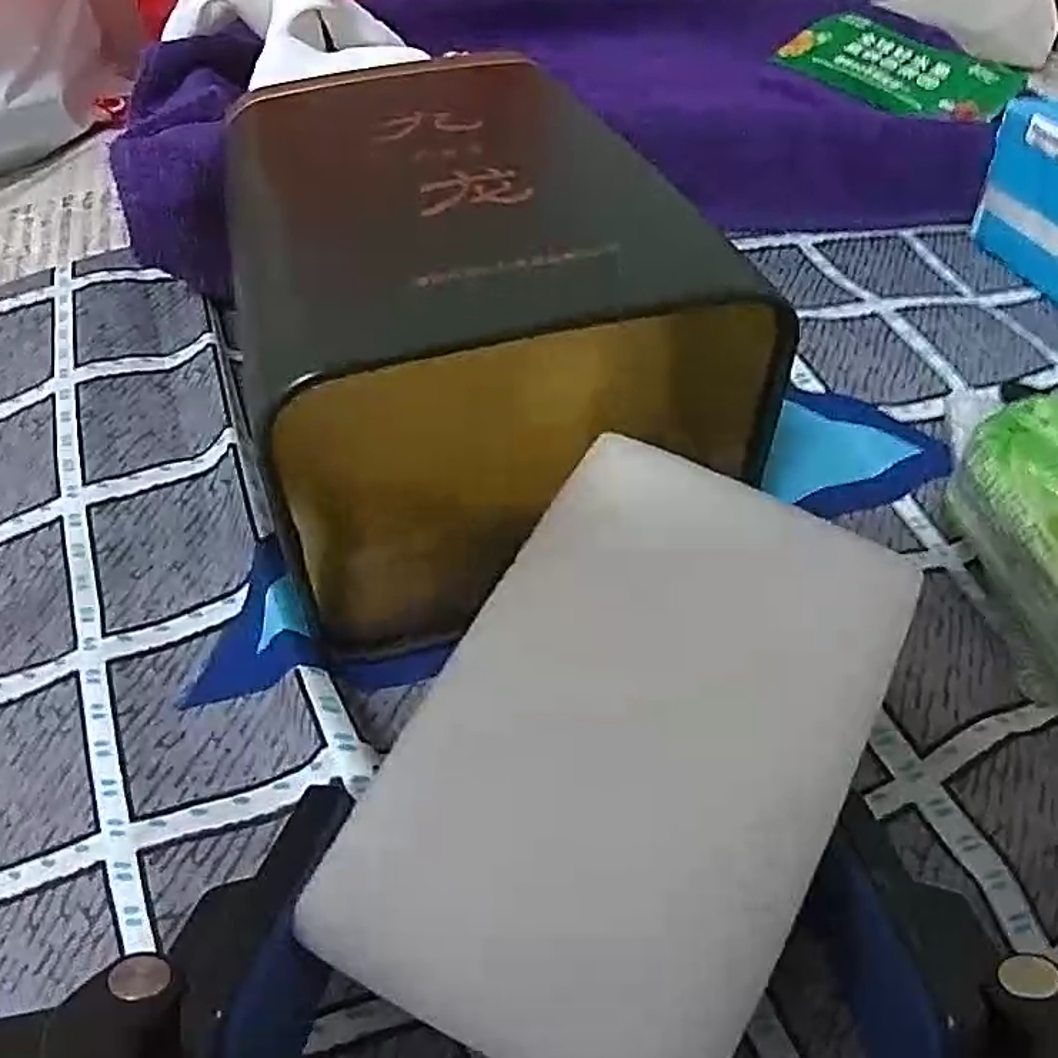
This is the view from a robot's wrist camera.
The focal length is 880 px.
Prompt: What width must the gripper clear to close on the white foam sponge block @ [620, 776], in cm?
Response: Looks like 4.9 centimetres.

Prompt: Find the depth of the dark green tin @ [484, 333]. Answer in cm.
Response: I'd say 10.8 centimetres.

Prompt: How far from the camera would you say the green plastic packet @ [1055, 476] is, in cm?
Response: Looks like 13.7 centimetres.

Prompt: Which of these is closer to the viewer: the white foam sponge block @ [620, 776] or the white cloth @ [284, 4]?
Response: The white foam sponge block, by the look of it.

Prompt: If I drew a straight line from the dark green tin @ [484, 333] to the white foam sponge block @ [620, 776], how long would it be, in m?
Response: Close to 0.057 metres.

